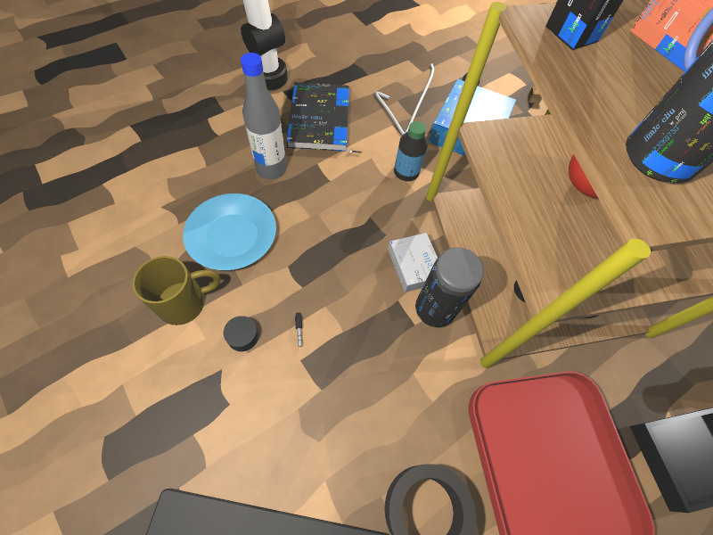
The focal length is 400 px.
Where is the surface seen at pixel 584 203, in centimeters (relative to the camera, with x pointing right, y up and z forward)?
(31.6, 8.8, 56.0)

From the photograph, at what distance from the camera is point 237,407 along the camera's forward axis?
1.914 ft

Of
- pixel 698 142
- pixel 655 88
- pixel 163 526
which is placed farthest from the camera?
pixel 163 526

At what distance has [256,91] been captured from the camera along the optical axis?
618 mm

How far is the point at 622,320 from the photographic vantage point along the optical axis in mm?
672

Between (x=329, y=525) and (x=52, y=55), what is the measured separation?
1101 mm

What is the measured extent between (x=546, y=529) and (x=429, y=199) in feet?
1.788

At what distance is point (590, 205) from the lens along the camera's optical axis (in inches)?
22.02

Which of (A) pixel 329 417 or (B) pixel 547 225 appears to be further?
(A) pixel 329 417

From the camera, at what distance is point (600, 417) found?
60.4 cm

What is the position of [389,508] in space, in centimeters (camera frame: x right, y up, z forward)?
(4.1, -29.5, 49.5)

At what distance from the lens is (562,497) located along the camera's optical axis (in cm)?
55.2

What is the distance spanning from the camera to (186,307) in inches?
23.69

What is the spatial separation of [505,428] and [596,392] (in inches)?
5.99

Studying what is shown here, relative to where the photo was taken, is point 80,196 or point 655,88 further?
point 80,196

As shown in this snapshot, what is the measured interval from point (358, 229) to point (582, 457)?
493 millimetres

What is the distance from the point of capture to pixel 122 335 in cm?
62.2
